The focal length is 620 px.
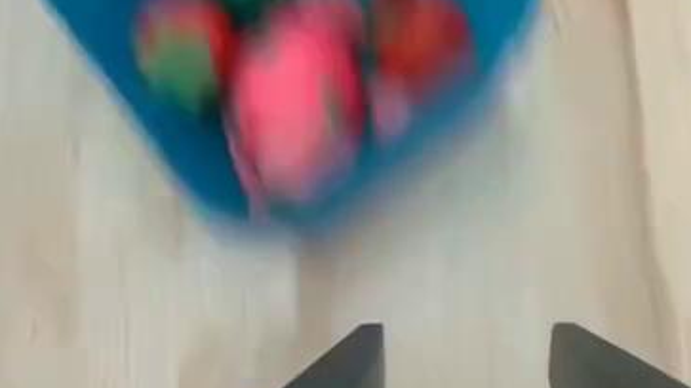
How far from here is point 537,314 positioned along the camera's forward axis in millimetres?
223

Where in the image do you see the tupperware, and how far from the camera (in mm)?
[313,181], 205 mm

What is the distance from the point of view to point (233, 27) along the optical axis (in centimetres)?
24.5

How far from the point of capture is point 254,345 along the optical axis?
0.240 m

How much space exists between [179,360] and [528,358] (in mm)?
134

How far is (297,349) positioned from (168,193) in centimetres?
8.5

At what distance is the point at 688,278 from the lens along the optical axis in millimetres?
216

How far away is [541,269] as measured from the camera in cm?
22.7

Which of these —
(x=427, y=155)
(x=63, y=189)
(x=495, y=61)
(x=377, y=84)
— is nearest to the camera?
(x=495, y=61)

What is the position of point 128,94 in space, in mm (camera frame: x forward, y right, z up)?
(220, -72, 33)

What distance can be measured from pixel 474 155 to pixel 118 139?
15.0 cm

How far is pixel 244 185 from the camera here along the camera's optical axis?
216mm

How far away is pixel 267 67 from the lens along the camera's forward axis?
0.719 feet

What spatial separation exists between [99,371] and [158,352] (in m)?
0.025

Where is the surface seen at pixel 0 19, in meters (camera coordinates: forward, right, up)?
(0.303, -0.154, 0.078)

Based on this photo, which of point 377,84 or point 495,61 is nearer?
point 495,61

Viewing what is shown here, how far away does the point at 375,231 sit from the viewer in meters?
0.243

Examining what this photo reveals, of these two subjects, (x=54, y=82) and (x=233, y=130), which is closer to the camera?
(x=233, y=130)
